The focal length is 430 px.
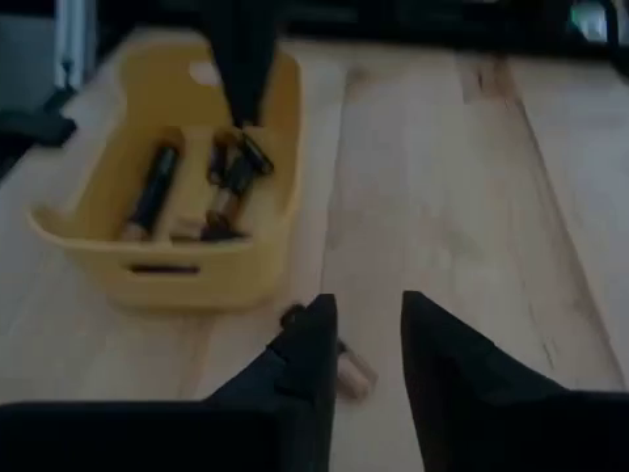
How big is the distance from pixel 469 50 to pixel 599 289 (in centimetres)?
24.7

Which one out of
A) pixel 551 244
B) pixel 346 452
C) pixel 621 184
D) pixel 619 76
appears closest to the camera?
pixel 346 452

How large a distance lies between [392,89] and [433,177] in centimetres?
10.0

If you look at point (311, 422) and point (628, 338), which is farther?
point (628, 338)

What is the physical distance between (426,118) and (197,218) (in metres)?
0.18

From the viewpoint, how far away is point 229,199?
0.772 feet

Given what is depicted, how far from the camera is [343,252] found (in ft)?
0.74

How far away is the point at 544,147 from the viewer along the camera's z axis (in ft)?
0.95

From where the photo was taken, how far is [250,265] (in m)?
0.17

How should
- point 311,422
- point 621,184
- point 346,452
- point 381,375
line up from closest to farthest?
1. point 311,422
2. point 346,452
3. point 381,375
4. point 621,184

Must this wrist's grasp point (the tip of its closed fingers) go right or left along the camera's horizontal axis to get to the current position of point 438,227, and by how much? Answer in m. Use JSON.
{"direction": "right", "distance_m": 0.058}

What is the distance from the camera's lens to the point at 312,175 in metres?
0.26

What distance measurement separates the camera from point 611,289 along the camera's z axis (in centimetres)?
21.5

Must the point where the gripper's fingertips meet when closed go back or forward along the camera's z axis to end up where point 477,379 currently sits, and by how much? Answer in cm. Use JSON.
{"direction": "back", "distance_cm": 4.7}

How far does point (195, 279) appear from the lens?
0.573 ft

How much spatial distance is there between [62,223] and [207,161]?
98mm

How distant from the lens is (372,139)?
0.29 metres

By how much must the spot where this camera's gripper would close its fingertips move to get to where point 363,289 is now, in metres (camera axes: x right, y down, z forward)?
(0.013, 0.007, 0.102)

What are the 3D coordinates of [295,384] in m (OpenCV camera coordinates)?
(-0.003, 0.022, 0.062)

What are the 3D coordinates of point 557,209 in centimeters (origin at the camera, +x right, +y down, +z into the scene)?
(14.5, -1.6, 25.1)

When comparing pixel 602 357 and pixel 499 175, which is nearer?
pixel 602 357

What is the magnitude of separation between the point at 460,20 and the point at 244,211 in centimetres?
27.4

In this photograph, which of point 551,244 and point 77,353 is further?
point 551,244

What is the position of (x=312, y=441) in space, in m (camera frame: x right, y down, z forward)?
(0.000, 0.030, 0.063)

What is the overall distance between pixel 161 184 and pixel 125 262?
3.37 inches

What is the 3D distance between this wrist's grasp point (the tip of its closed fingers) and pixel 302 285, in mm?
105

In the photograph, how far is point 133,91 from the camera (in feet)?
0.80
